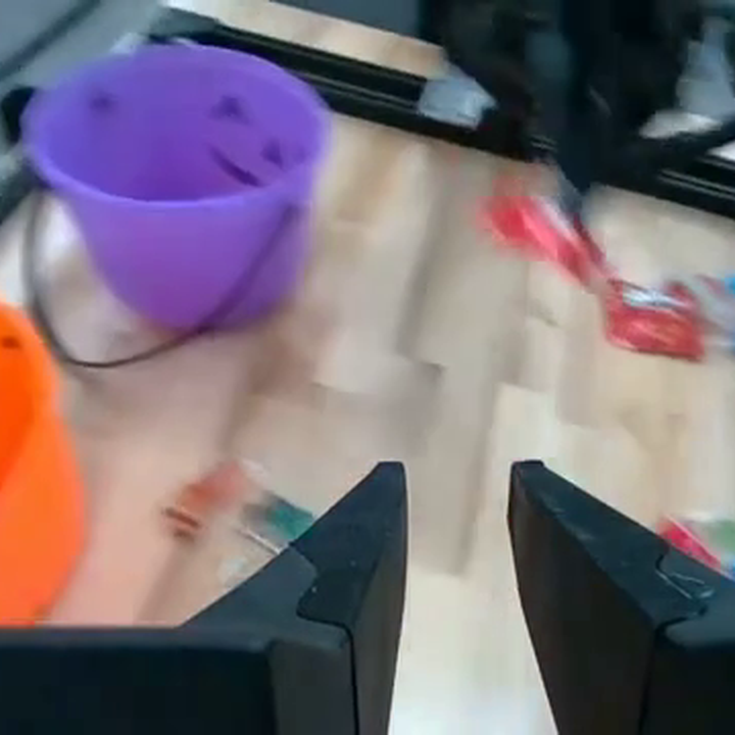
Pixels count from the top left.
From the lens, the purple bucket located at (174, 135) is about 0.497 m away.
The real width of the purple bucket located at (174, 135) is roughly 0.160 m.
